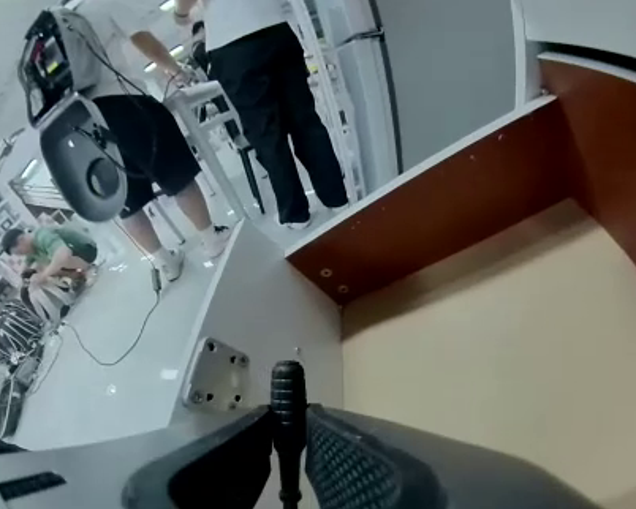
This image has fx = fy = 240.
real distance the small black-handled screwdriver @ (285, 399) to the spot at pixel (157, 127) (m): 1.160
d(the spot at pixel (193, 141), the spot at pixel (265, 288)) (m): 1.160
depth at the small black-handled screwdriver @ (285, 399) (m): 0.103
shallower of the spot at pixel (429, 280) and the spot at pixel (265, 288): spot at pixel (265, 288)
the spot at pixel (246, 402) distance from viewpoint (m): 0.118
